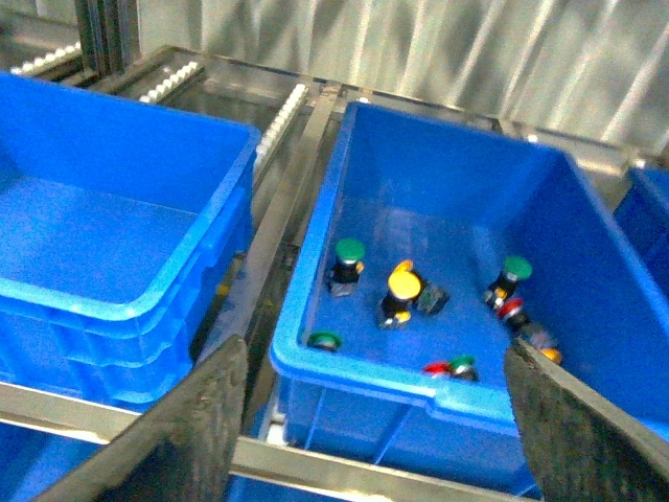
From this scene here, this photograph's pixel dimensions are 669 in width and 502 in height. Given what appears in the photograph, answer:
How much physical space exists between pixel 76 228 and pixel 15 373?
26.4cm

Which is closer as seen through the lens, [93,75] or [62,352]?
[62,352]

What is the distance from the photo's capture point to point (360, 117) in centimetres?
68.5

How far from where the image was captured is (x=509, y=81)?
3.554ft

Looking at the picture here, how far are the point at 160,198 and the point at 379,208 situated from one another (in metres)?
0.369

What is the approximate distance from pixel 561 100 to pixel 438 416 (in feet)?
3.606

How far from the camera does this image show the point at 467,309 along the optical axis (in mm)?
595

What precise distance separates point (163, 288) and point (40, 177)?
48.2 centimetres

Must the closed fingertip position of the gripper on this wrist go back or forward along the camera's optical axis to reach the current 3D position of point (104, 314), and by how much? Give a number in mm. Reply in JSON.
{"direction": "forward", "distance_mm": 193}

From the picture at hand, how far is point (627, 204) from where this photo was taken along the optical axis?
670 mm

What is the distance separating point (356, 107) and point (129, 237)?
1.298 ft

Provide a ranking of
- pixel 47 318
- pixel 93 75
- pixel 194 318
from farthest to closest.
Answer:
pixel 93 75 > pixel 194 318 > pixel 47 318

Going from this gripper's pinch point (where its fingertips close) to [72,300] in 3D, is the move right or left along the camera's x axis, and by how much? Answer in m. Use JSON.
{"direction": "left", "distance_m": 0.196}

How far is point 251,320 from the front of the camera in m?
0.474

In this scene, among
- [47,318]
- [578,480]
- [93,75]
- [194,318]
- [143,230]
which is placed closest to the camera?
[578,480]

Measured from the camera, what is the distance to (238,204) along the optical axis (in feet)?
1.506

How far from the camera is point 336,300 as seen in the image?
0.562 metres

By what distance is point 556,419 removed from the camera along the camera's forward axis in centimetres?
7.8

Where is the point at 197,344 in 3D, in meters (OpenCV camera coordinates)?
(-0.151, 0.098, 0.461)

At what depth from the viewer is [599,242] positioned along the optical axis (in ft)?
1.674

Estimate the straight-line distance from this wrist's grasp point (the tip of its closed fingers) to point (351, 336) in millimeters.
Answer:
421

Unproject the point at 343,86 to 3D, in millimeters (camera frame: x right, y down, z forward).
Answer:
(27, -463, 1134)

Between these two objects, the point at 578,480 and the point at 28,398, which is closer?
the point at 578,480

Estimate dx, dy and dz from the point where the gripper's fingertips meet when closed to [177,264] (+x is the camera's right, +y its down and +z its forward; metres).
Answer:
(-0.140, -0.015, 0.246)

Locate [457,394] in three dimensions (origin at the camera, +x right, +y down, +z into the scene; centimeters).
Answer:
(8.5, 9.6, 28.7)

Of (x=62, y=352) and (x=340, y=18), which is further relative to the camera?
(x=340, y=18)

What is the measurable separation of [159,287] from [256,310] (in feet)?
0.577
